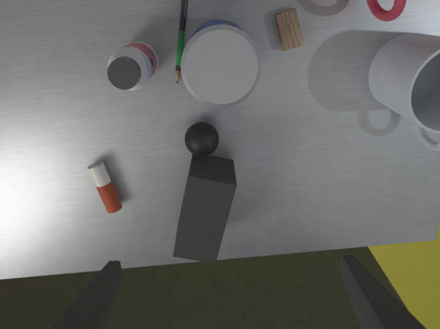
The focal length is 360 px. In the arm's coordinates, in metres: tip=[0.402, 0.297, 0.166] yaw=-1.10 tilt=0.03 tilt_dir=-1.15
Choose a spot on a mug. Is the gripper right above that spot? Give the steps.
Mug: at (400, 78)
Where the gripper would land: (218, 97)
Gap right in the image ≈ 0.185 m
Gap up in the image ≈ 0.004 m
Image right, in the arm's axes = (cos(yaw), sin(yaw)) = (cos(-1.10), sin(-1.10)) = (0.454, -0.891)
Image up, in the arm's axes = (-sin(yaw), cos(yaw)) = (0.891, 0.454)
Move = gap right × image right + gap up × image up = 0.185 × (0.454, -0.891) + 0.004 × (0.891, 0.454) = (0.088, -0.163) m
Target = tip + move = (0.402, 0.297) + (0.088, -0.163) = (0.490, 0.134) m
Length of the move = √(0.088² + (-0.163)²) = 0.185 m
Lined up (within 0.02 m)? 0.185 ≥ 0.02, so no
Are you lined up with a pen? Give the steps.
Pen: at (181, 37)
Where the gripper would land: (218, 97)
Gap right in the image ≈ -0.039 m
Gap up in the image ≈ 0.046 m
Image right, in the arm's axes = (cos(yaw), sin(yaw)) = (cos(-1.10), sin(-1.10)) = (0.454, -0.891)
Image up, in the arm's axes = (-sin(yaw), cos(yaw)) = (0.891, 0.454)
Move = gap right × image right + gap up × image up = -0.039 × (0.454, -0.891) + 0.046 × (0.891, 0.454) = (0.023, 0.056) m
Target = tip + move = (0.402, 0.297) + (0.023, 0.056) = (0.425, 0.353) m
Length of the move = √(0.023² + 0.056²) = 0.061 m
Lined up (within 0.02 m)? 0.061 ≥ 0.02, so no
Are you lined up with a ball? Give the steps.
Ball: at (201, 139)
Where the gripper would land: (218, 97)
Gap right in the image ≈ -0.021 m
Gap up in the image ≈ -0.066 m
Image right, in the arm's axes = (cos(yaw), sin(yaw)) = (cos(-1.10), sin(-1.10)) = (0.454, -0.891)
Image up, in the arm's axes = (-sin(yaw), cos(yaw)) = (0.891, 0.454)
Move = gap right × image right + gap up × image up = -0.021 × (0.454, -0.891) + (-0.066) × (0.891, 0.454) = (-0.068, -0.011) m
Target = tip + move = (0.402, 0.297) + (-0.068, -0.011) = (0.334, 0.286) m
Length of the move = √((-0.068)² + (-0.011)²) = 0.069 m
Lined up (within 0.02 m)? 0.069 ≥ 0.02, so no
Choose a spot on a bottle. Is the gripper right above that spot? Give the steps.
Bottle: at (132, 66)
Where the gripper would land: (218, 97)
Gap right in the image ≈ -0.081 m
Gap up in the image ≈ 0.028 m
Image right, in the arm's axes = (cos(yaw), sin(yaw)) = (cos(-1.10), sin(-1.10)) = (0.454, -0.891)
Image up, in the arm's axes = (-sin(yaw), cos(yaw)) = (0.891, 0.454)
Move = gap right × image right + gap up × image up = -0.081 × (0.454, -0.891) + 0.028 × (0.891, 0.454) = (-0.012, 0.085) m
Target = tip + move = (0.402, 0.297) + (-0.012, 0.085) = (0.390, 0.382) m
Length of the move = √((-0.012)² + 0.085²) = 0.086 m
Lined up (within 0.02 m)? 0.086 ≥ 0.02, so no
